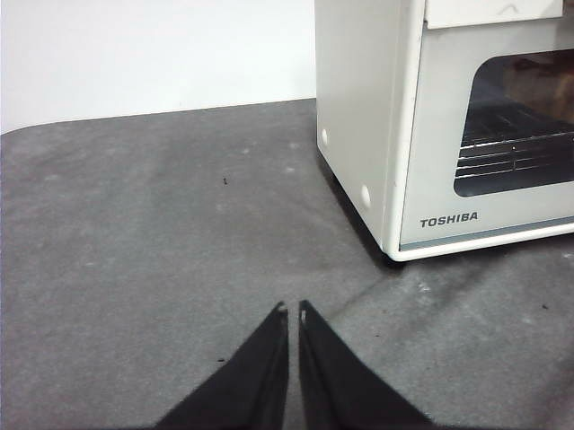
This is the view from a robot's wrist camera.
pixel (352, 378) distance from lens = 7.7 cm.
depth at pixel (271, 67) = 66.8 cm.
pixel (390, 94) distance from lens = 23.5 cm.
